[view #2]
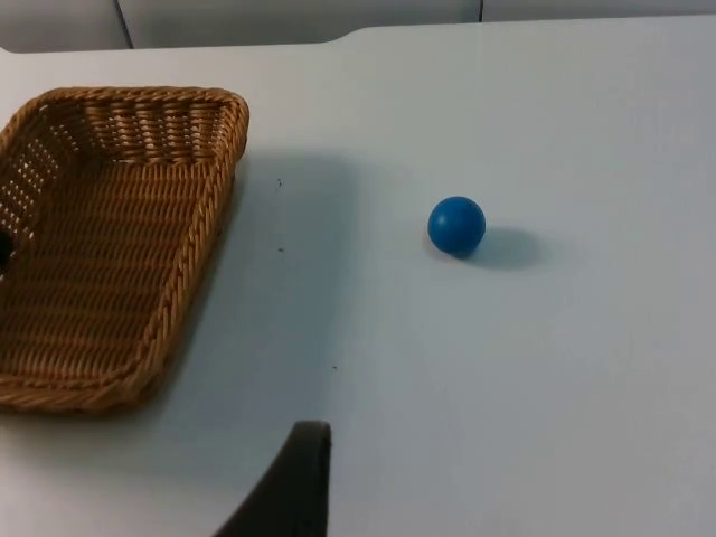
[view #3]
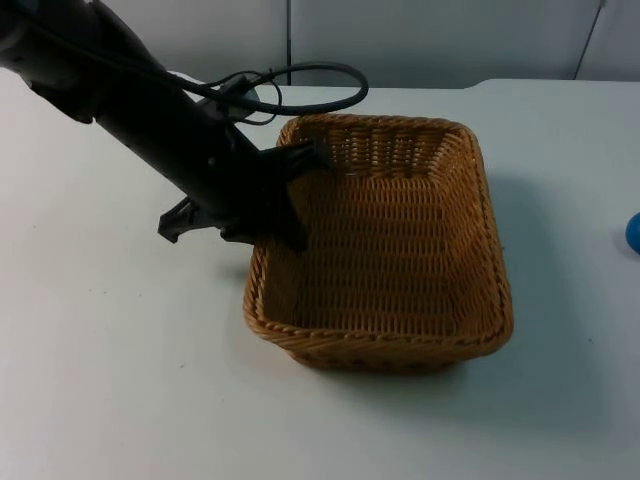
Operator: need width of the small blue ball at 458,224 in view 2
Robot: Approximately 4.3 cm
